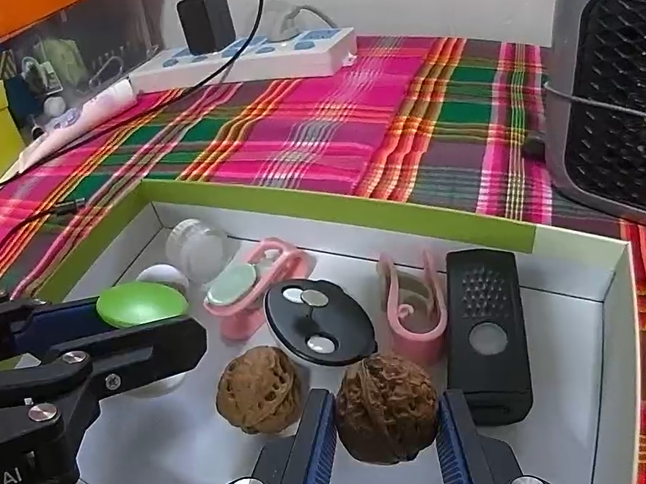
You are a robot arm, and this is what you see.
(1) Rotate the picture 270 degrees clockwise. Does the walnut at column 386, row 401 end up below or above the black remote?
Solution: Below
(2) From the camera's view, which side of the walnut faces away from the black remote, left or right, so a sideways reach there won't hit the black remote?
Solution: Left
